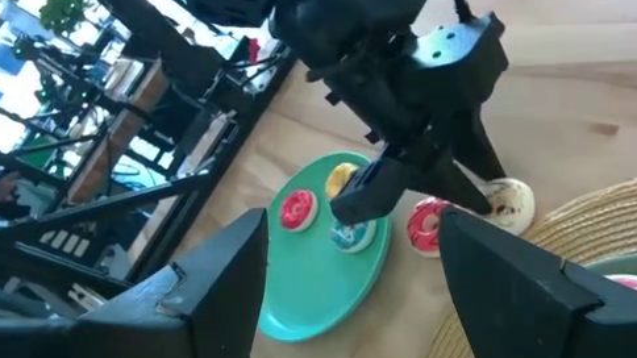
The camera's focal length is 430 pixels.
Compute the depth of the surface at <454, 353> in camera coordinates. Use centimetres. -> 30.1 centimetres
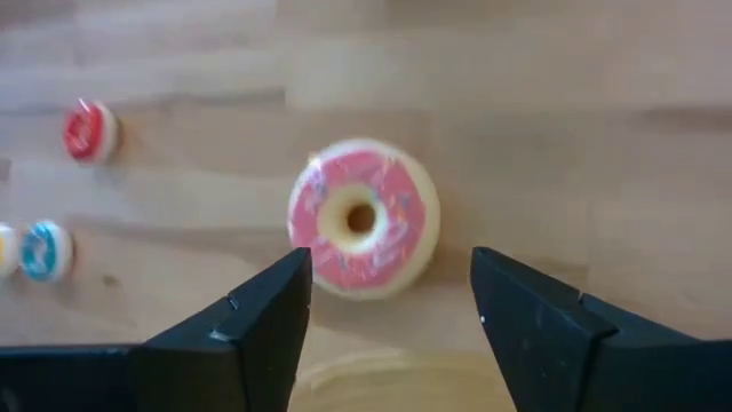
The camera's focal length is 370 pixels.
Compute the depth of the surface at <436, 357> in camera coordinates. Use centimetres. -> 20.0 centimetres
